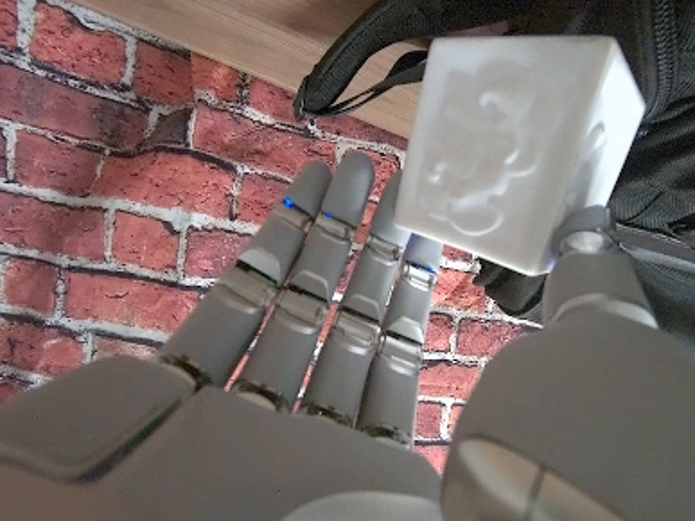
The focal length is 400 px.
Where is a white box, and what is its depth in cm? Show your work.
Pixel: (523, 135)
Endpoints: (414, 123), (619, 167)
Size in pixels = √((619 - 414)² + (167 - 123)²) = 210 px
Actual size ≈ 5.6 cm
Distance = focal length · actual size / size in pixels = 400 · 5.6 / 210 = 10.7 cm
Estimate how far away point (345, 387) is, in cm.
11.5
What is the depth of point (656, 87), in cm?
13.6
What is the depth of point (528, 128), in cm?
9.8
